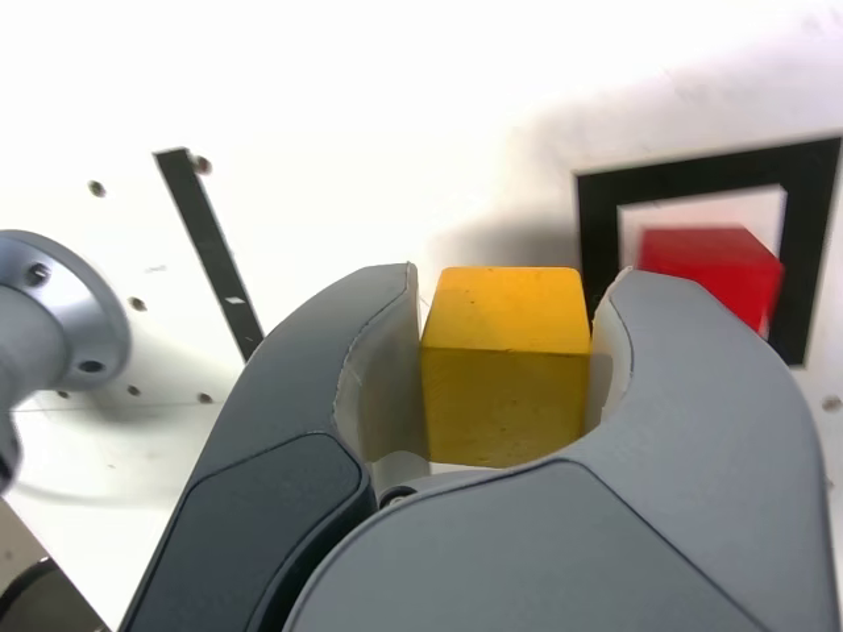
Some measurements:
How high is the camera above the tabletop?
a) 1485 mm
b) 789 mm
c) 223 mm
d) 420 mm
c
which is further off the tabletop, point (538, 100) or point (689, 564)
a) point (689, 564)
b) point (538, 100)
a
